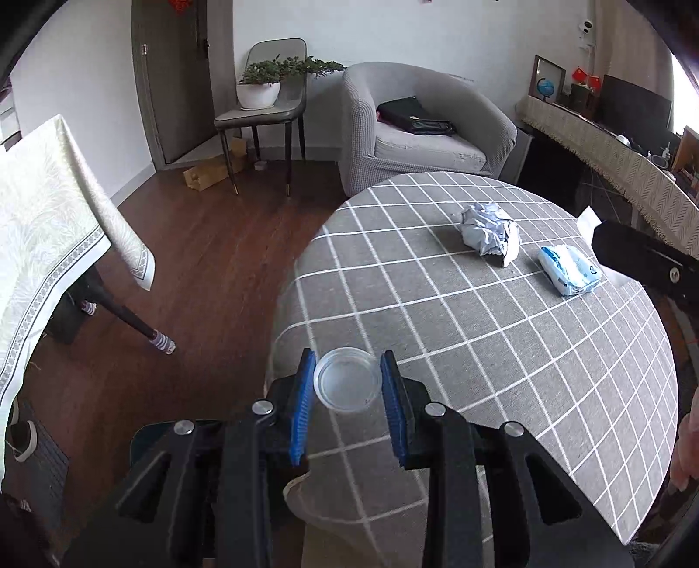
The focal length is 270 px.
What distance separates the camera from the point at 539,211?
11.93 inches

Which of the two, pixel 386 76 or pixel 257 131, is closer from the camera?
pixel 386 76

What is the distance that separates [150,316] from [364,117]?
102.2 centimetres

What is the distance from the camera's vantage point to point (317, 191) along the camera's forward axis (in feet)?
4.273

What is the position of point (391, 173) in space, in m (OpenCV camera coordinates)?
(0.171, -0.449, 0.961)

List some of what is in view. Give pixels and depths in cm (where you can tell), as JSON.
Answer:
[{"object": "round checked table", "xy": [480, 349], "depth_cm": 16.1}, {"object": "grey armchair", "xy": [422, 150], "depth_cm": 89.2}, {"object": "potted plant", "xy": [261, 88], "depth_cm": 94.9}, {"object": "small clear round lid", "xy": [347, 386]}, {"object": "crumpled paper ball", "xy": [489, 233], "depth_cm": 20.1}, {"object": "blue tissue pack", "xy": [570, 269], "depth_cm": 19.8}]

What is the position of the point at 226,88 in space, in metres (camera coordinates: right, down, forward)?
(-1.173, -1.955, 1.860)

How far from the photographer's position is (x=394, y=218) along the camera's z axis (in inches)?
9.94

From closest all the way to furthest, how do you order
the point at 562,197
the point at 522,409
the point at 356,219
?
the point at 522,409 < the point at 356,219 < the point at 562,197

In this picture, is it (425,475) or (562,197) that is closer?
(425,475)

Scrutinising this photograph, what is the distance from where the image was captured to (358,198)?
274mm

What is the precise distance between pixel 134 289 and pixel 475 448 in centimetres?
119.9

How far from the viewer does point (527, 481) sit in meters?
0.042

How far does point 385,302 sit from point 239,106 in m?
1.476

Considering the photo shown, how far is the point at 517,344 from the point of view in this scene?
16.4 cm

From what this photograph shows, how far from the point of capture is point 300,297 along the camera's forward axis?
18.3 cm

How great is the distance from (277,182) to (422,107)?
889 mm

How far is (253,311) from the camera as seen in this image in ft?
2.644
